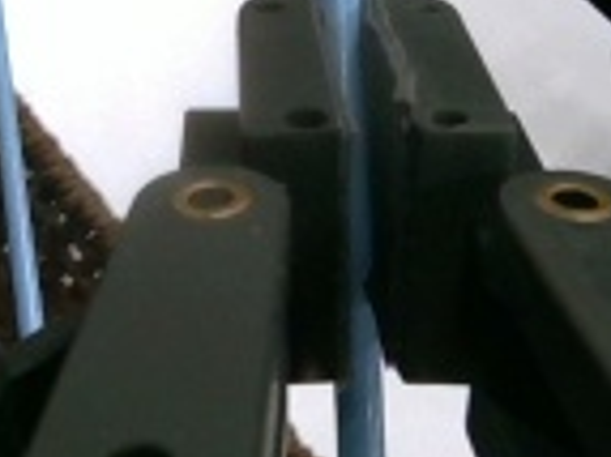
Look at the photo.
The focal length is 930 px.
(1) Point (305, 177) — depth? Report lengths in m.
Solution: 0.09 m.
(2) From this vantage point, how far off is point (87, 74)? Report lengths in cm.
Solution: 41 cm.
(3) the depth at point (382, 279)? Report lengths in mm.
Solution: 94 mm.
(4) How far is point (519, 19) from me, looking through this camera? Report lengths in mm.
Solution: 622 mm.
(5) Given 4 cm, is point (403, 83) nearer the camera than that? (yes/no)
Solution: No.
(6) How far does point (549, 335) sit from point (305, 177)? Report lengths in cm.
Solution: 3 cm.
